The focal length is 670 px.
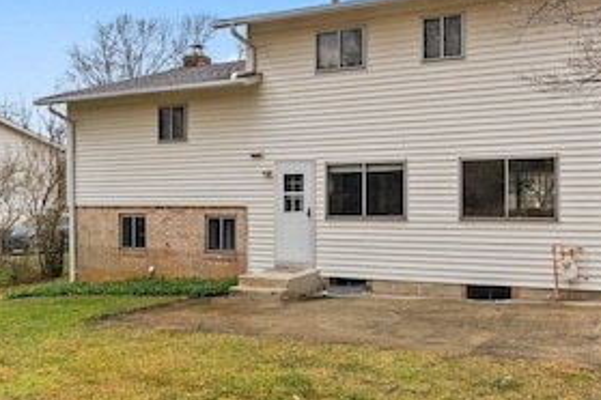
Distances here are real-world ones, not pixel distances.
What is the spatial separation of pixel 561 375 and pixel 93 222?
11.4 m

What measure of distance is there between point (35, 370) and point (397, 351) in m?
3.63

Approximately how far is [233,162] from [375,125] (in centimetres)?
309

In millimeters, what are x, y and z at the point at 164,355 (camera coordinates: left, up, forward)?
(1416, -1649, 7305)

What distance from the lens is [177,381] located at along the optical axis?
622 centimetres

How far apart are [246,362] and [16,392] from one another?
2.09 meters

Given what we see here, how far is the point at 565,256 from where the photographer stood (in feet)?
33.5

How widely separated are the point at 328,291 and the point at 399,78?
13.2ft

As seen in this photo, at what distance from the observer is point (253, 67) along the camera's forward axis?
12.7 metres

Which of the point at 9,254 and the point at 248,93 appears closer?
the point at 248,93

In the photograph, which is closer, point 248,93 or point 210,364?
point 210,364

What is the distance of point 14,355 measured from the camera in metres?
7.45

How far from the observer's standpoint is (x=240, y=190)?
1315 centimetres

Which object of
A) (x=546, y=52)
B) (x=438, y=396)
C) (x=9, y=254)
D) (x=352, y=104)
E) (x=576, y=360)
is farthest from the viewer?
(x=9, y=254)

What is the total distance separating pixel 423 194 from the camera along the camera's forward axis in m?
11.3

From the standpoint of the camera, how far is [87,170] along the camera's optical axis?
15.0 meters

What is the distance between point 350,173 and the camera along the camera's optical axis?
39.5 ft

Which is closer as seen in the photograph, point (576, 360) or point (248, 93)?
point (576, 360)

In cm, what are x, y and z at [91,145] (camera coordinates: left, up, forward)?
(452, 122, 1497)

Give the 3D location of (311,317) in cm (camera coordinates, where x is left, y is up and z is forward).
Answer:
(-18, -168, 967)

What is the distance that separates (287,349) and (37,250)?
10.7 metres

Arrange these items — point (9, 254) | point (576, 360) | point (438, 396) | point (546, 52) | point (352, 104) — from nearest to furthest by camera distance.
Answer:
point (438, 396) → point (576, 360) → point (546, 52) → point (352, 104) → point (9, 254)

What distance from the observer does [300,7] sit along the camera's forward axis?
11.8m
